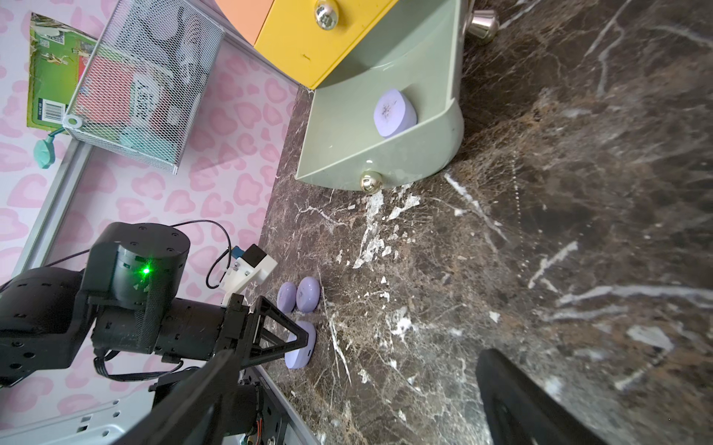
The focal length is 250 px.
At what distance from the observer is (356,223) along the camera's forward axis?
0.34 m

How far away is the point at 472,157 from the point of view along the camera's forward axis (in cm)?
22.8

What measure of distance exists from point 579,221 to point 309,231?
369 millimetres

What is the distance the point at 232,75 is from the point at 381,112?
0.64m

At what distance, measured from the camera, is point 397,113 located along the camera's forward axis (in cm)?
26.0

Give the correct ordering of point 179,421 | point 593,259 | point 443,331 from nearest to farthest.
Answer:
point 179,421, point 593,259, point 443,331

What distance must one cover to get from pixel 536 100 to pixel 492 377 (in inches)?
7.91

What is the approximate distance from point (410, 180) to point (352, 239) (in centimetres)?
12.5

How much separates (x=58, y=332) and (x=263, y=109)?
0.69 meters

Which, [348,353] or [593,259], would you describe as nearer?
[593,259]

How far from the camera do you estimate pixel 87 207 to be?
0.54m

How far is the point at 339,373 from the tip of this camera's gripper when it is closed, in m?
0.23

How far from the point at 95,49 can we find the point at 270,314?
60.7 centimetres

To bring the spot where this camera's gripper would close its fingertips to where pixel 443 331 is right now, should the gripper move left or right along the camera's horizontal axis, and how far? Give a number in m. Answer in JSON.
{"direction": "right", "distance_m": 0.074}

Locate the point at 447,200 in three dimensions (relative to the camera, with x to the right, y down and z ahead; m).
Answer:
(0.089, -0.020, 0.236)

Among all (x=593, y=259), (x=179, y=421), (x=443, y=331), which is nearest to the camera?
(x=179, y=421)

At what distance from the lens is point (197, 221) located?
0.65m

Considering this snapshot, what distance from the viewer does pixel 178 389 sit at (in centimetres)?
7.4

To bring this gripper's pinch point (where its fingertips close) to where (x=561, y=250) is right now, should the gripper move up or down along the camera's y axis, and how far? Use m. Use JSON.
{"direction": "up", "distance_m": 0.034}

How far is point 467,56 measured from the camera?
0.861 ft

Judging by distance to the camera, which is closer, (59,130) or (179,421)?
(179,421)

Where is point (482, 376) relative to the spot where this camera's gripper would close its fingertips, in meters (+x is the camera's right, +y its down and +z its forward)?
(0.047, 0.002, -0.003)

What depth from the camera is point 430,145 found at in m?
0.18

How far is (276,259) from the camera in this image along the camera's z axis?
551 millimetres

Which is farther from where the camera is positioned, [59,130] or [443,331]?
[59,130]

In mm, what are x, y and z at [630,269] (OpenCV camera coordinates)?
(148, 23, 133)

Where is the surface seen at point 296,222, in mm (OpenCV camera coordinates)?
(-118, -1, 513)
